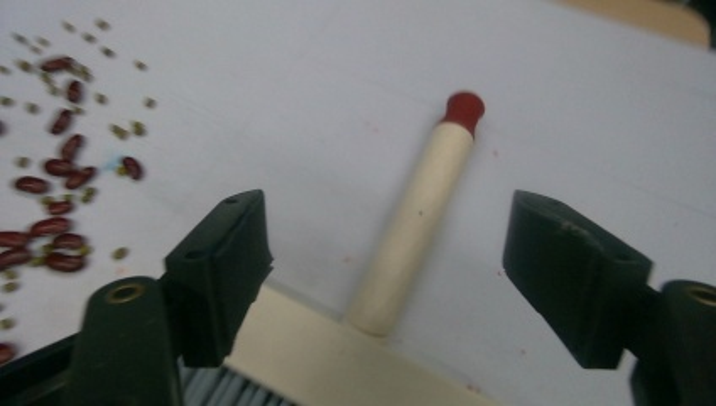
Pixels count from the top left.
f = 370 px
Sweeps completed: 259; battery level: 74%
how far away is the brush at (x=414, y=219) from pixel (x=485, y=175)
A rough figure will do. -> approximately 5cm
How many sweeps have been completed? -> 259 sweeps
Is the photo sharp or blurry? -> The photo is somewhat blurry, with soft edges on most things.
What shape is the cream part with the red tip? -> A long, rounded rod
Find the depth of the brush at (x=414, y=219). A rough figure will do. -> approximately 18cm
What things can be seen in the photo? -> A brush, red beans, small green beans and gripper fingers
